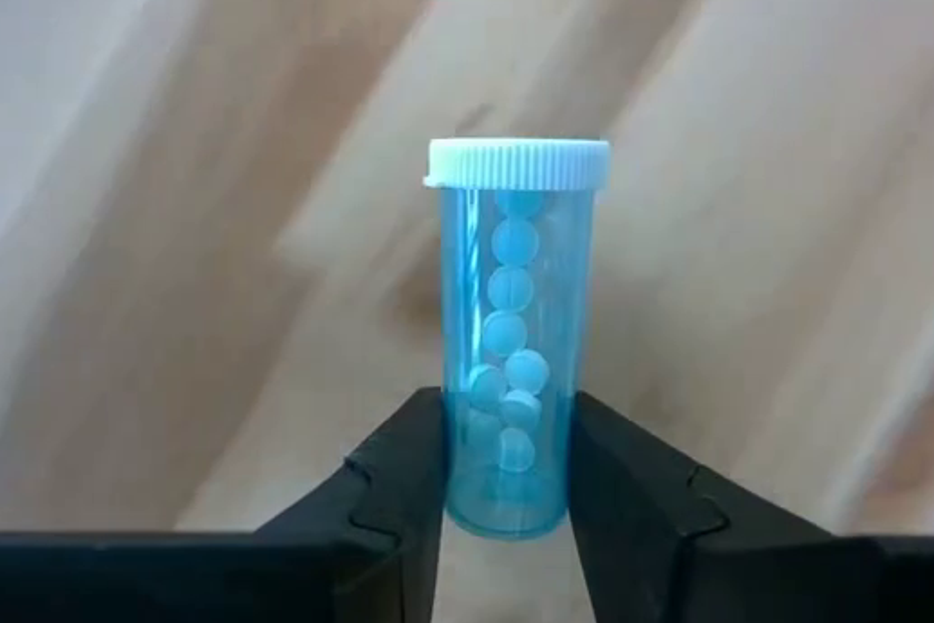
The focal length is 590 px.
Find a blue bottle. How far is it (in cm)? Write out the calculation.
Pixel: (508, 331)
Edges: (471, 531), (520, 141)
Span in the image = √((520 - 471)² + (531 - 141)²) = 393 px
Physical span ≈ 6.0 cm
Distance from the camera = focal length · physical span / span in the image = 590 · 6.0 / 393 = 9.0 cm
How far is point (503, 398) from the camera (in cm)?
8.9
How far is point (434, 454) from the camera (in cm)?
7.9
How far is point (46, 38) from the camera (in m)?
0.103
